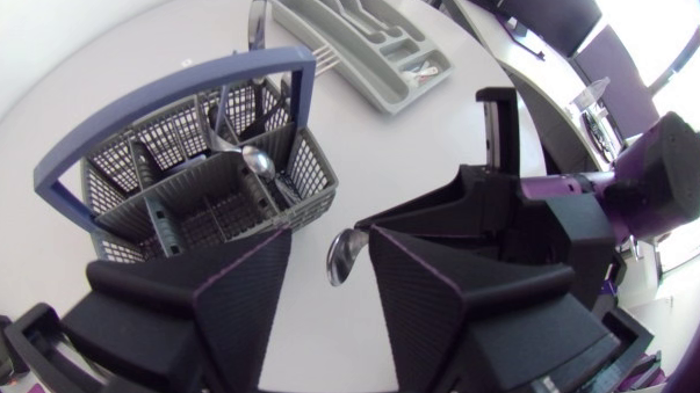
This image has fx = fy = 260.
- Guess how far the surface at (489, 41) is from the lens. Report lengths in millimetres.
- 774 millimetres
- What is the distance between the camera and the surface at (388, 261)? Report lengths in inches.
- 4 inches
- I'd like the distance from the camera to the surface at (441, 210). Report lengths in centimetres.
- 13 centimetres
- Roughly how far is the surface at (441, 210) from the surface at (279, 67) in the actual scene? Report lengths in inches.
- 5 inches
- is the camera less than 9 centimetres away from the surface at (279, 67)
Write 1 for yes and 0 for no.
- 0
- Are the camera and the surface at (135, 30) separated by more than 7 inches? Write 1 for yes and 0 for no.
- 1
